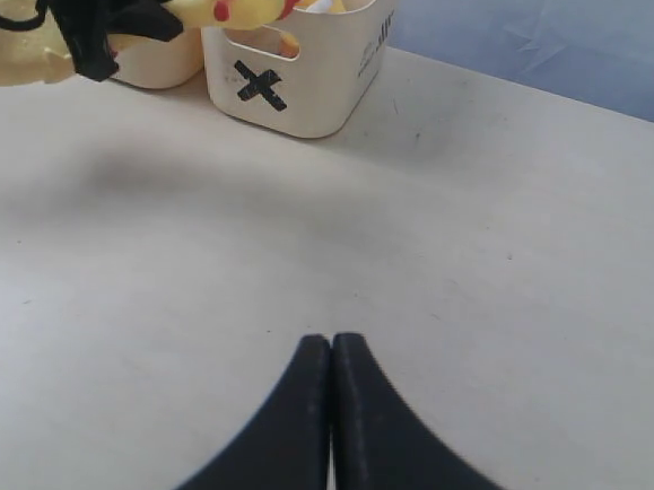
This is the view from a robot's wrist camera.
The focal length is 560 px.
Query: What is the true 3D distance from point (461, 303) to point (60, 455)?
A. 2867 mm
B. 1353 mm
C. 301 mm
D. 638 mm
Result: C.
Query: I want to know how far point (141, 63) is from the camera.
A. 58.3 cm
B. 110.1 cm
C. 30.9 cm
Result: A.
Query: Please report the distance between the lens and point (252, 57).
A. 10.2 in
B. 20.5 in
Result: B.
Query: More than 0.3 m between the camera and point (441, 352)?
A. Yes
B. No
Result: A.
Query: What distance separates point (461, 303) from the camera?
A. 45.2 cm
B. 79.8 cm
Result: A.
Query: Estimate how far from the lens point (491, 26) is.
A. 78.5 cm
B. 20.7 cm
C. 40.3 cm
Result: A.
